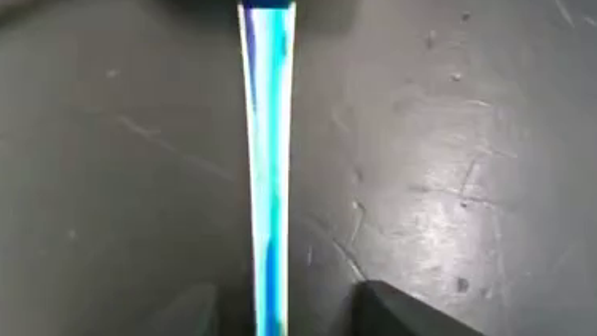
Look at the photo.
**Tell me the distance from the viewpoint to the point at [409, 48]. Give it in cm.**
11.3 centimetres

**Quick one: depth of the point at [357, 327]? Give it in cm.**
9.9 centimetres

**Checking: how far is the point at [526, 335] from my camera right now? Give it in cm.**
10.4 centimetres

